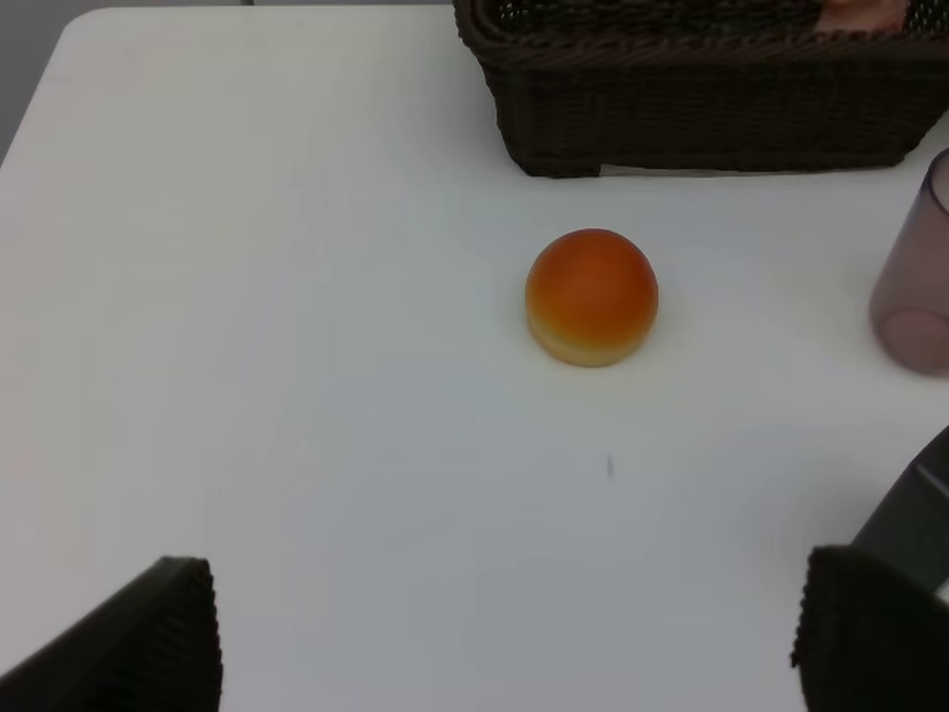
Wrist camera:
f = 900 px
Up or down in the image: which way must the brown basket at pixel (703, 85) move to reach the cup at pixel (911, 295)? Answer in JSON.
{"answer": "down"}
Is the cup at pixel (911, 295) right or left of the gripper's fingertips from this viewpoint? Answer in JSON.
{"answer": "right"}
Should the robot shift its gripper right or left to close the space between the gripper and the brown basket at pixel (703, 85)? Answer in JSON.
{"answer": "right"}
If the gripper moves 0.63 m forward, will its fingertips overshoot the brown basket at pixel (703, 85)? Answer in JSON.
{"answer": true}
